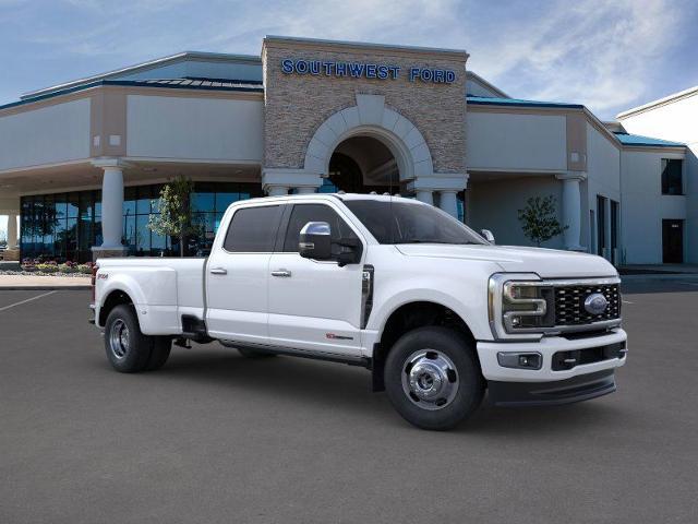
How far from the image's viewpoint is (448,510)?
12.7ft

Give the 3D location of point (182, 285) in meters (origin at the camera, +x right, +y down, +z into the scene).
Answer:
(-1.94, 0.27, 7.82)

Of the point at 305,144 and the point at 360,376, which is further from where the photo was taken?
the point at 305,144

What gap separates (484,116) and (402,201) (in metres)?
25.4

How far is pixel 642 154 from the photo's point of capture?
1713 inches

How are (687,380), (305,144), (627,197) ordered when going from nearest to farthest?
(687,380) → (305,144) → (627,197)

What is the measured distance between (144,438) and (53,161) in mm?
28506

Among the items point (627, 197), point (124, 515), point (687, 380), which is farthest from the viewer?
point (627, 197)

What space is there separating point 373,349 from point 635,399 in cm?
289

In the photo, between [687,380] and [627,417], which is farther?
[687,380]

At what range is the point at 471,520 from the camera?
3.73 metres

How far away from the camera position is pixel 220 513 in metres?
3.82

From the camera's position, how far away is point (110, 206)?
95.7 feet

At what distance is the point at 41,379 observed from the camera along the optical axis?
7812 millimetres

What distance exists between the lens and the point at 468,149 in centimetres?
3108

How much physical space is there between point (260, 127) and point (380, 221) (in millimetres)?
23776

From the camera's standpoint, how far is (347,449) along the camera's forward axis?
5.09 m

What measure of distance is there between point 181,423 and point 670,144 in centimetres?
4555

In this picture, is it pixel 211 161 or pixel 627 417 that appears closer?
pixel 627 417

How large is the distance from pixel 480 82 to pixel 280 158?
19.6 meters

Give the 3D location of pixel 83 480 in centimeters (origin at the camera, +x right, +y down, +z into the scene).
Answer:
(-173, 142, 437)

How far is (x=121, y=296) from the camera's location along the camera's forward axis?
8.84 m

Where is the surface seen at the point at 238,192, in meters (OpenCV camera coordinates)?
(-5.90, -3.69, 35.72)
